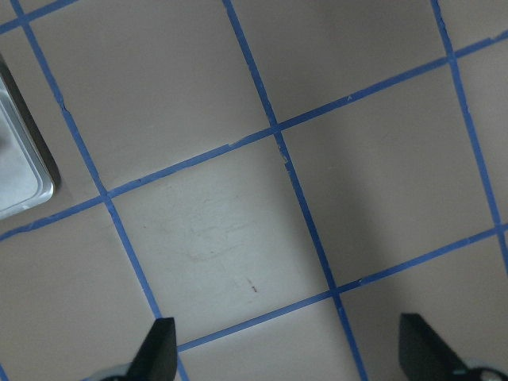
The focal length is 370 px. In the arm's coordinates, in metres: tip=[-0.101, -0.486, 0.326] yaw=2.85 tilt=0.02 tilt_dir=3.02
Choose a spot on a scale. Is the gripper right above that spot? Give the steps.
Scale: at (20, 171)
Going straight down, the gripper lands at: (262, 208)
Error right in the image ≈ -0.292 m
Error up in the image ≈ 0.058 m
Image right, in the arm's axes = (cos(yaw), sin(yaw)) = (cos(2.85), sin(2.85)) = (-0.958, 0.287)
Image up, in the arm's axes = (-sin(yaw), cos(yaw)) = (-0.287, -0.958)
Move = error right · image right + error up · image up = -0.292 · (-0.958, 0.287) + 0.058 · (-0.287, -0.958) = (0.263, -0.139) m
New position = tip + move = (-0.101, -0.486) + (0.263, -0.139) = (0.162, -0.625) m
Length of the move = √(0.263² + (-0.139)²) = 0.297 m
Lined up (within 0.02 m)? 0.297 ≥ 0.02, so no
